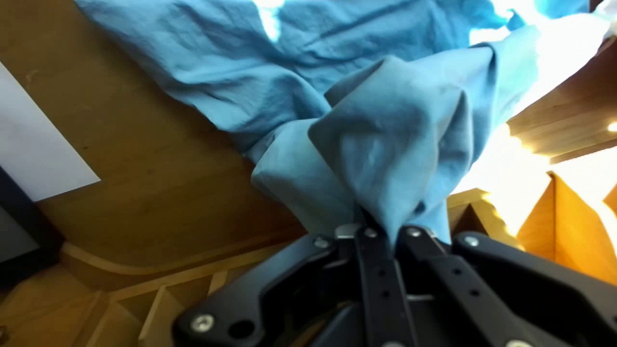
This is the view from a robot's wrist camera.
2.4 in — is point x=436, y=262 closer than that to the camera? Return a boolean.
False
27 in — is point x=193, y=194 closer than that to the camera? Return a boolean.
True
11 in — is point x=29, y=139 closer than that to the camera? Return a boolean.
False
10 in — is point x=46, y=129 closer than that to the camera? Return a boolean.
False
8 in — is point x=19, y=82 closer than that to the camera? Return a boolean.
False
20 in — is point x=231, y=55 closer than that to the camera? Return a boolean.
True
